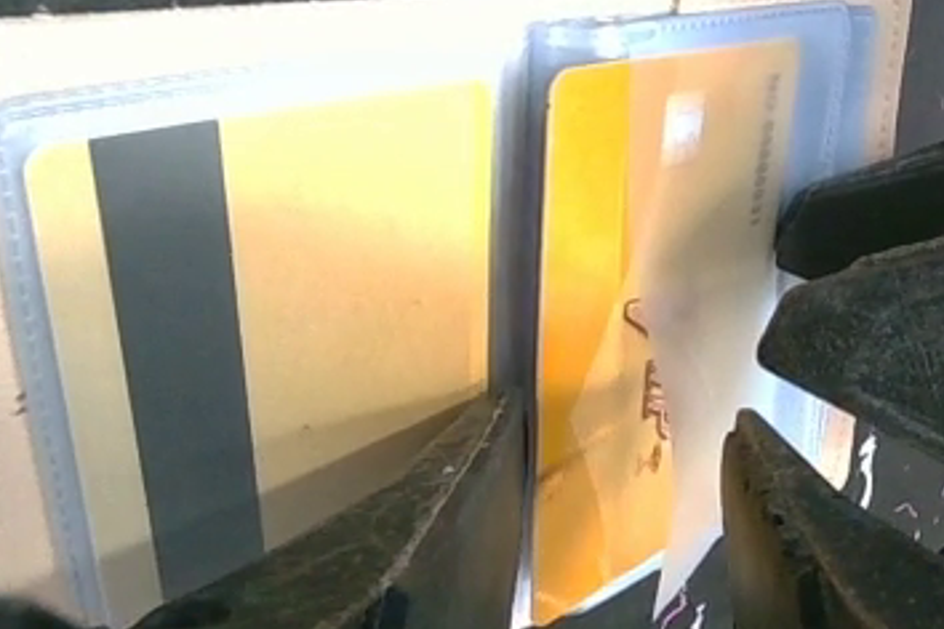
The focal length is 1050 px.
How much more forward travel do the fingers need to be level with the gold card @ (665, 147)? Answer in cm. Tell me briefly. About 3.3 cm.
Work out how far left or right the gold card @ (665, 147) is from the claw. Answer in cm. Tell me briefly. Close to 0.6 cm right.
